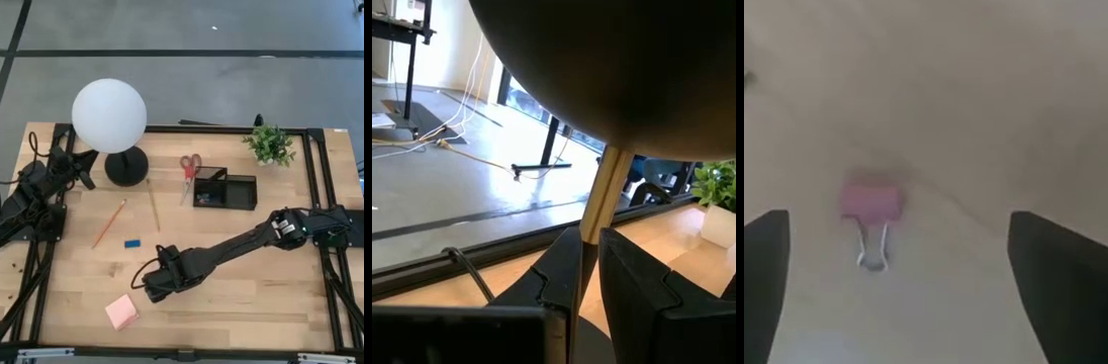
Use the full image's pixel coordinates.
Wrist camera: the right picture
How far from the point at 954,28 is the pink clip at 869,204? 4.9cm
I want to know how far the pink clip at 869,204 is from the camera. 12.3cm
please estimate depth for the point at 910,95 11.5cm
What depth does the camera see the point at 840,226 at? 12.6cm
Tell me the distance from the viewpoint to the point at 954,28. 11.0cm
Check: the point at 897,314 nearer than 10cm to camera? No
